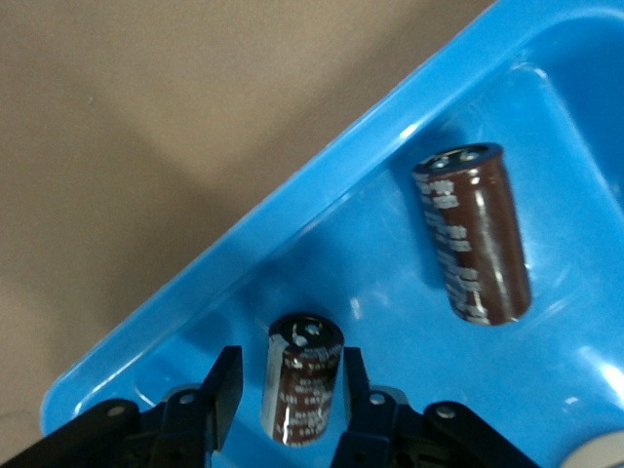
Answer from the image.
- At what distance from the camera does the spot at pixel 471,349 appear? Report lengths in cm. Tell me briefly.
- 17.5 centimeters, roughly.
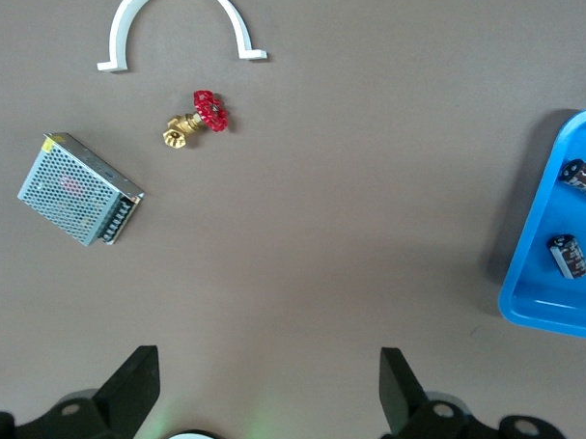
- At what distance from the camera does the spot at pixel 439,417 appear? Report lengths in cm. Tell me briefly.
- 10.0 centimeters, roughly.
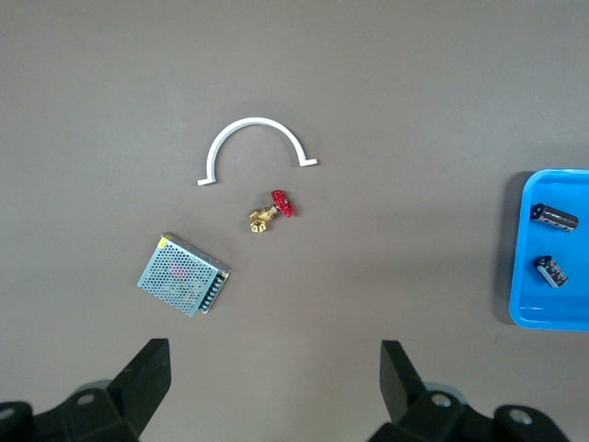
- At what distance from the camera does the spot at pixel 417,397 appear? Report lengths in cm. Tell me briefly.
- 11.2 centimeters, roughly.
